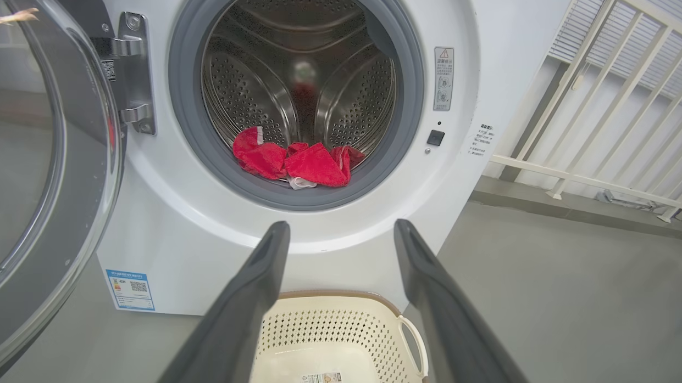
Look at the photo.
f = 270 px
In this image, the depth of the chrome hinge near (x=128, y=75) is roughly 306 millimetres.
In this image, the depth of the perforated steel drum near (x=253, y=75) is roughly 595 millimetres.
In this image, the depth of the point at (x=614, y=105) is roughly 1117 millimetres.
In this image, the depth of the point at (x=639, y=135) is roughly 1201 millimetres.
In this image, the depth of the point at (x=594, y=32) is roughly 978 millimetres.
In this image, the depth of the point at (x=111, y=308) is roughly 541 millimetres.
